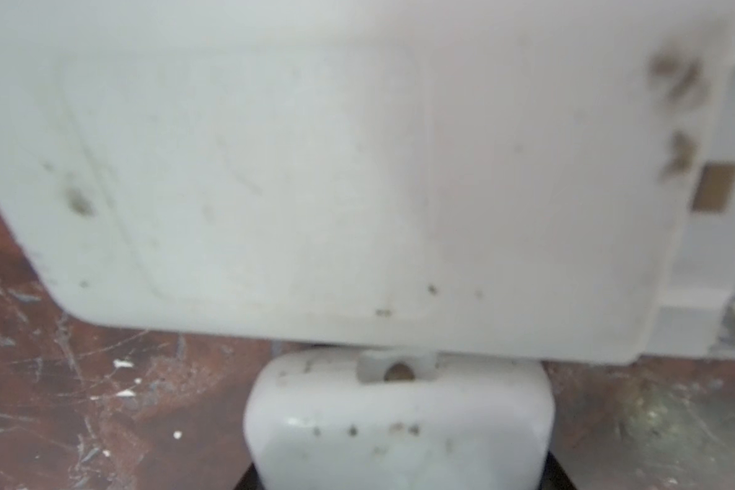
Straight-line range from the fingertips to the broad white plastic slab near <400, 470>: 0.02 m.
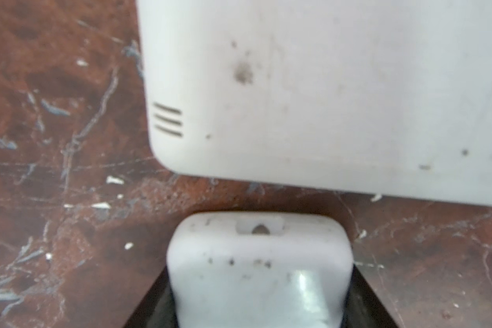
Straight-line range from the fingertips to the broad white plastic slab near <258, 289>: 0.02 m.
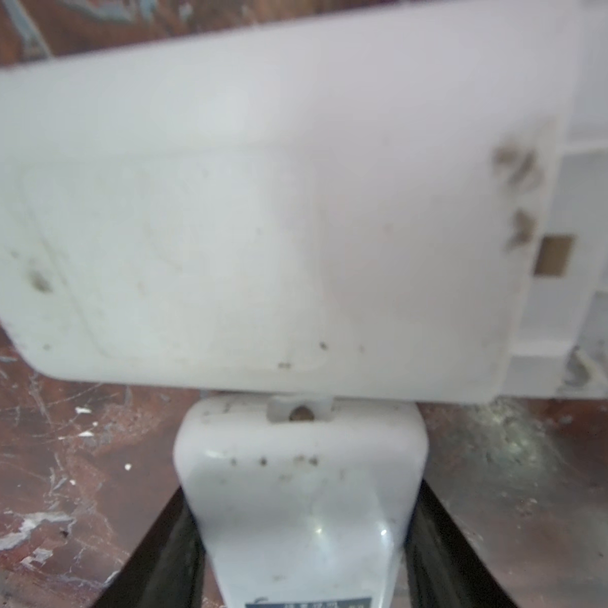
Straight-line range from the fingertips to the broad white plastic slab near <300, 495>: 0.02 m.
